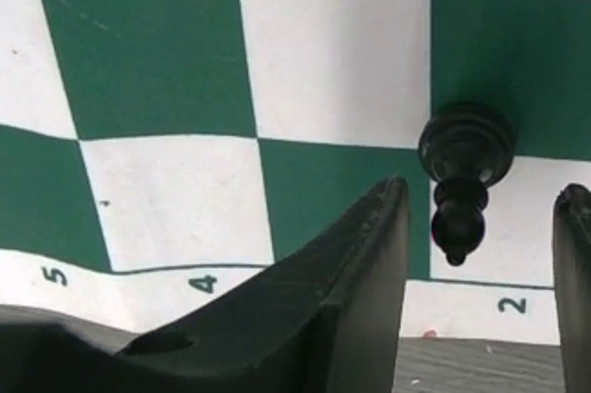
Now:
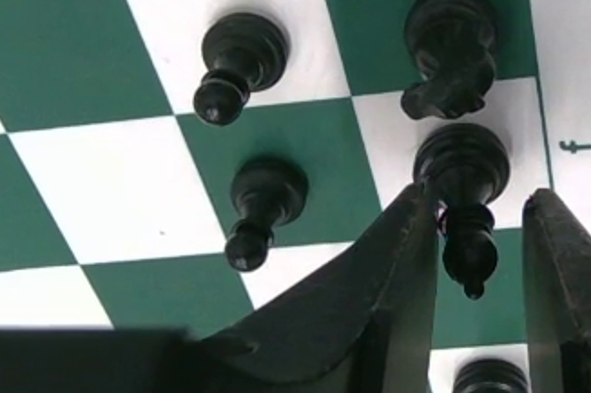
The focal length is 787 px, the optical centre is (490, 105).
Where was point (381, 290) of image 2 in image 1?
on the gripper
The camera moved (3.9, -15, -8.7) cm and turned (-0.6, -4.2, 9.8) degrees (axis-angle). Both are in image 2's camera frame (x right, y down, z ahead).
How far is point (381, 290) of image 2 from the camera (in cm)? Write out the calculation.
Match in image 1: it moves with the camera, so can't triangulate
Depth ≈ 9.1 cm
